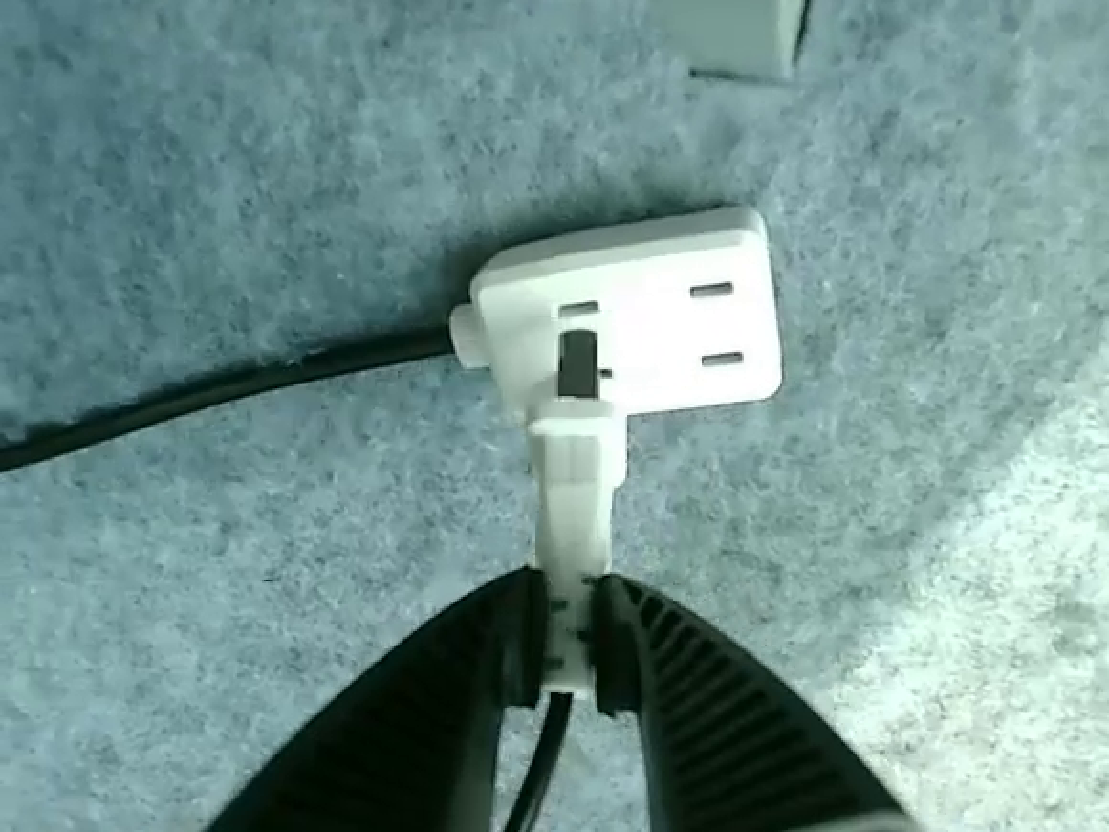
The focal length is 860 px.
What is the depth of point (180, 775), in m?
0.21
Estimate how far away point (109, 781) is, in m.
0.21
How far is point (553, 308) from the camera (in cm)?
12.9
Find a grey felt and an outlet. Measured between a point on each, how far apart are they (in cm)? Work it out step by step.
Grey felt: at (264, 157), depth: about 13.6 cm
Outlet: at (674, 293), depth: about 12.6 cm
Offset across the image: about 6.8 cm
Depth offset = 13.6 - 12.6 = 1.0 cm
Straight-line distance = sqrt(offset across the image^2 + depth offset^2) = sqrt(6.8^2 + 1.0^2) = 6.9 cm
